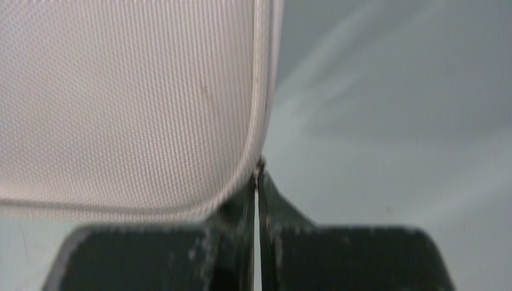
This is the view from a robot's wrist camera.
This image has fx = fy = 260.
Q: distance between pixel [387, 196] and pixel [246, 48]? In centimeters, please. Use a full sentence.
The direct distance between pixel [387, 196] and pixel [246, 48] works out to 16.1 centimetres.
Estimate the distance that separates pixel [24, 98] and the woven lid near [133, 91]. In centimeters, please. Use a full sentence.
The distance separating pixel [24, 98] and the woven lid near [133, 91] is roughly 3.7 centimetres.
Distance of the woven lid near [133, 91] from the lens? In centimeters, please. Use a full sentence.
The range from the camera to the woven lid near [133, 91] is 8.5 centimetres.
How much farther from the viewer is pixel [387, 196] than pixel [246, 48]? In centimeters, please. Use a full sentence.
The depth of pixel [387, 196] exceeds that of pixel [246, 48] by 10.6 centimetres.
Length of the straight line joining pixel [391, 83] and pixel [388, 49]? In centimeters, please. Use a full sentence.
The direct distance between pixel [391, 83] and pixel [388, 49] works out to 2.1 centimetres.
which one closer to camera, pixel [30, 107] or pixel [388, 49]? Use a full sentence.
From the camera's viewpoint, the closer of pixel [30, 107] and pixel [388, 49] is pixel [30, 107].
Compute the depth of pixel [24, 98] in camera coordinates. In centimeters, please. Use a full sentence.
Pixel [24, 98] is at a depth of 8.6 centimetres.
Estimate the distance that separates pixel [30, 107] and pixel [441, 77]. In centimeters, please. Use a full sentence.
Pixel [30, 107] and pixel [441, 77] sit about 20.9 centimetres from each other.
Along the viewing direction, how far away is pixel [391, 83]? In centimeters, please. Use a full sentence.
Measured from the camera, pixel [391, 83] is 16.5 centimetres away.
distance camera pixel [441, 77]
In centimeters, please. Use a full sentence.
In camera coordinates, pixel [441, 77] has a depth of 16.2 centimetres.
